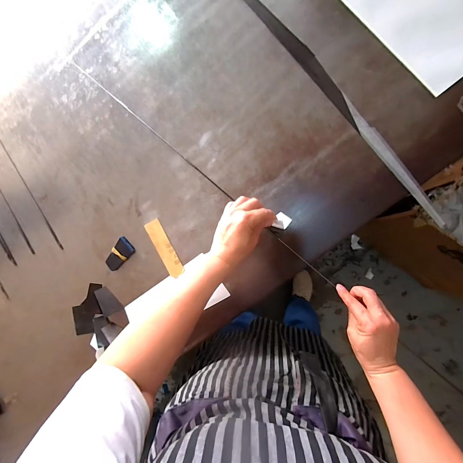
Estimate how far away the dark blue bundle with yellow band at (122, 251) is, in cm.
50.1
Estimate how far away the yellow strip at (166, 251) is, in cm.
48.6
